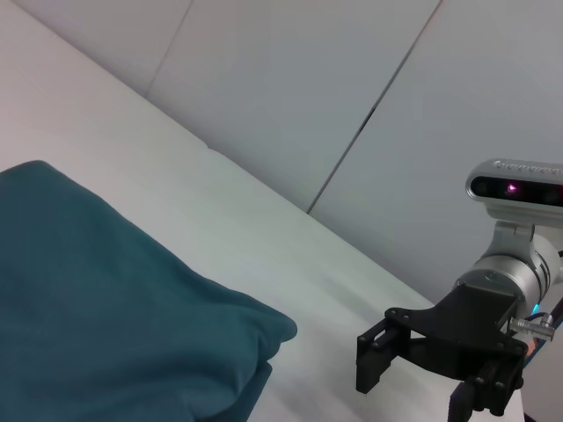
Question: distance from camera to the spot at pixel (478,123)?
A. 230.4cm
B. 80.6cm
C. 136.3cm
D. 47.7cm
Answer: B.

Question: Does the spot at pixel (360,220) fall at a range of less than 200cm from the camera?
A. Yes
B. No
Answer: A.

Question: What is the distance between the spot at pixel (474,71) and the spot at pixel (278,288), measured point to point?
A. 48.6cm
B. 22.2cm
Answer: A.

